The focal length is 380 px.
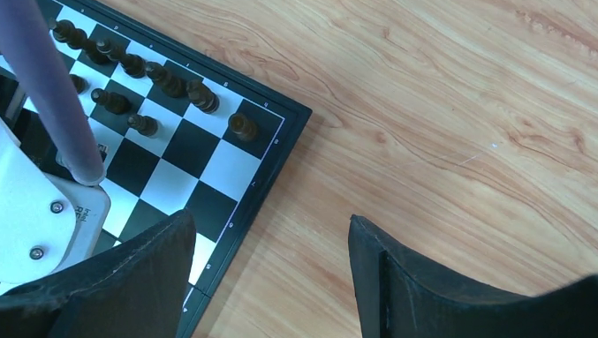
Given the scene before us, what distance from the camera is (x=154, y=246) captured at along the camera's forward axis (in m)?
0.10

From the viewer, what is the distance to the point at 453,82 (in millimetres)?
294

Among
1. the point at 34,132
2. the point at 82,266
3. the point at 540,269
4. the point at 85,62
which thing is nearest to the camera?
the point at 82,266

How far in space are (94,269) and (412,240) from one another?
0.24 metres

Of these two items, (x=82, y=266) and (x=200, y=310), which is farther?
(x=200, y=310)

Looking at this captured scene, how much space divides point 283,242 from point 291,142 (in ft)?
0.26

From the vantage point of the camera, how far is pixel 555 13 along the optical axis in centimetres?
29.1

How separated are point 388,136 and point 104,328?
0.25 metres

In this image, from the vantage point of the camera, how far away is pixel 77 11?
309 mm

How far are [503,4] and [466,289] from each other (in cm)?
29.3

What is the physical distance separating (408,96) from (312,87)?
0.246 ft

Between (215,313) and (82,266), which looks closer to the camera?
(82,266)

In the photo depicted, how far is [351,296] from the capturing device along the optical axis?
28.8 centimetres

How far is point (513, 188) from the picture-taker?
28.3cm

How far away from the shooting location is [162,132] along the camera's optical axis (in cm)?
29.2

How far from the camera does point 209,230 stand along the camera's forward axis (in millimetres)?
282

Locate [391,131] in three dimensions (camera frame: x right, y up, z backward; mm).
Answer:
(71, 28, -295)

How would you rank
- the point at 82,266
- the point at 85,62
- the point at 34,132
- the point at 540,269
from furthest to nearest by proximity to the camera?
the point at 85,62 → the point at 540,269 → the point at 34,132 → the point at 82,266

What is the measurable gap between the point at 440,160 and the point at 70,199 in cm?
24.5

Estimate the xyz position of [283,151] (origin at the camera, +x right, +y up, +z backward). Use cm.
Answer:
(-1.1, 1.3, -28.1)

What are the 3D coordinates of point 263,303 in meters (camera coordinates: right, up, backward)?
(-0.028, -0.105, -0.294)

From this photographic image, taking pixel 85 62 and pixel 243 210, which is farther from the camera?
pixel 85 62

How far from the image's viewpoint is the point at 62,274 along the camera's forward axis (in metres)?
0.08
